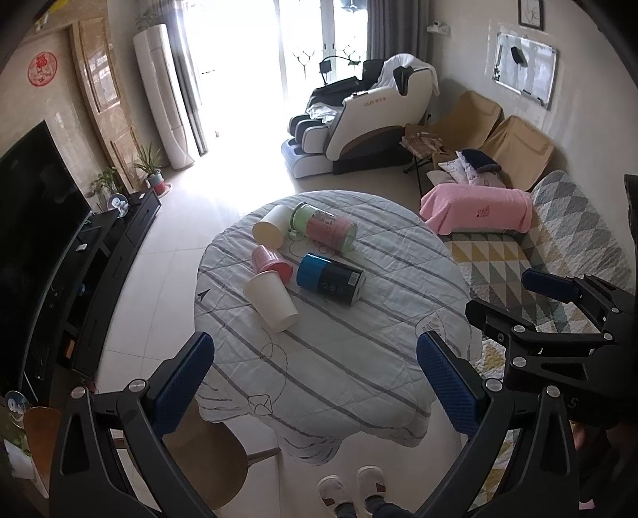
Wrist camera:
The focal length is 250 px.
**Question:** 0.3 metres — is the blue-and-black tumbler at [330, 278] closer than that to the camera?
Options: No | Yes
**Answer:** No

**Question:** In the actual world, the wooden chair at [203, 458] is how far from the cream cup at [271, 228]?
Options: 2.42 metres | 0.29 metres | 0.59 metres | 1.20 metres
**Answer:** 0.59 metres

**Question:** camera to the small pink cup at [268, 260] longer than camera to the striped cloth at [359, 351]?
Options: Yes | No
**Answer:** Yes

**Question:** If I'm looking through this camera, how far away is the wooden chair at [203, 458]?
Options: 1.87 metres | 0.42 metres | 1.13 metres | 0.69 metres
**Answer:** 0.42 metres

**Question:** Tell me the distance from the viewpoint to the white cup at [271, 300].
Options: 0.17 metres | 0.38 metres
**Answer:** 0.38 metres

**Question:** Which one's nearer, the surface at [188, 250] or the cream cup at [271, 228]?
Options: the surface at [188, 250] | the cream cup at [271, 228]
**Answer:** the cream cup at [271, 228]

